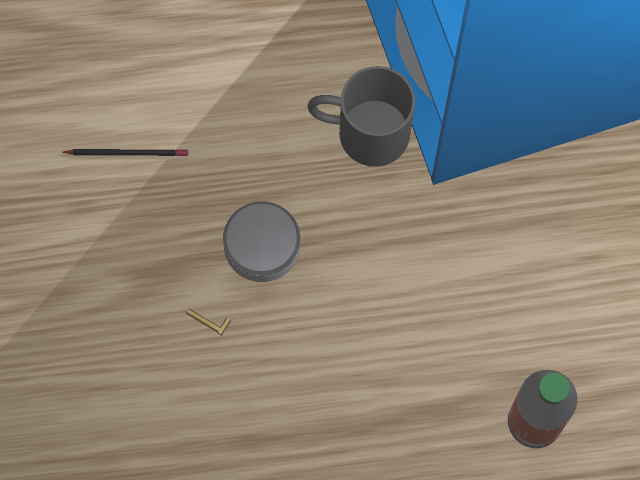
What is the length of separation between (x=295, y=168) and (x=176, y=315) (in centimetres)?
21.5

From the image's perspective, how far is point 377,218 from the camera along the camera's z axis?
7.310 feet

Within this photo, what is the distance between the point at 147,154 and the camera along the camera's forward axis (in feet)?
7.35

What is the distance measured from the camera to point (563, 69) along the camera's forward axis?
6.571 ft

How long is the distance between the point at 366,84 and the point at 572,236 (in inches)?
11.23

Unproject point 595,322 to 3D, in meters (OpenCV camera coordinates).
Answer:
(0.303, 0.091, 2.196)

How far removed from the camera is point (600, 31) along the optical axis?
6.332ft

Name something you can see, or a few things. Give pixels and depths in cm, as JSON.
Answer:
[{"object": "bottle", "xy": [542, 408], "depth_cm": 202.1}, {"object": "hex key", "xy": [209, 323], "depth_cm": 218.6}]

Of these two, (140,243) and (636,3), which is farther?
(140,243)

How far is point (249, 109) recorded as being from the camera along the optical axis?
89.11 inches

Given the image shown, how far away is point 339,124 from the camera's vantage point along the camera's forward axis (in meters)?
2.23

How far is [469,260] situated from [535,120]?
0.18 metres

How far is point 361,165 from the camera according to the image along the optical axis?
7.367ft

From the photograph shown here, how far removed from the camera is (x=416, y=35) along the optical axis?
82.27 inches

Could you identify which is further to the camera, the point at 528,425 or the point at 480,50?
the point at 528,425

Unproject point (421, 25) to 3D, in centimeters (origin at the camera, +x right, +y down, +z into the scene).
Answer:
(10.6, -22.5, 209.3)

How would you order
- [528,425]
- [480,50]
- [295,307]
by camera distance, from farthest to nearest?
[295,307]
[528,425]
[480,50]

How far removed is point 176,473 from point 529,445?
1.249 ft
